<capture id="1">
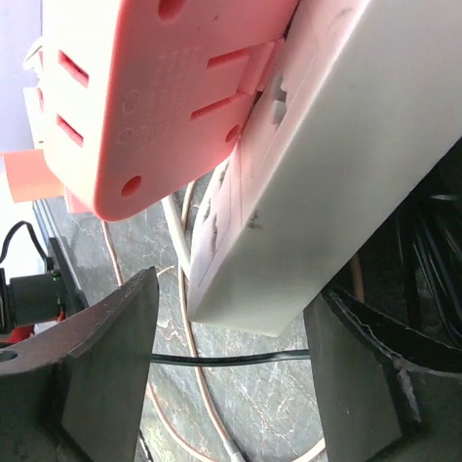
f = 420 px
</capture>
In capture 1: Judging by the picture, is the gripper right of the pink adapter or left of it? right
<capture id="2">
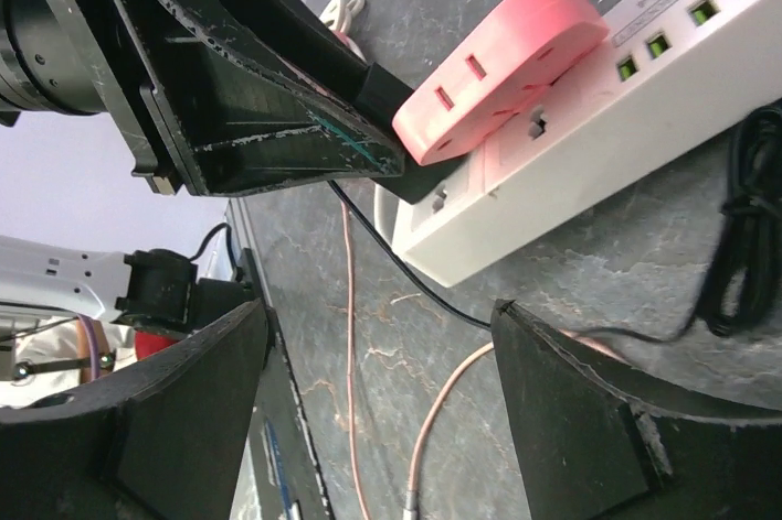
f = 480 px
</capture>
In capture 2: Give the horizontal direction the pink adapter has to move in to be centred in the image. left
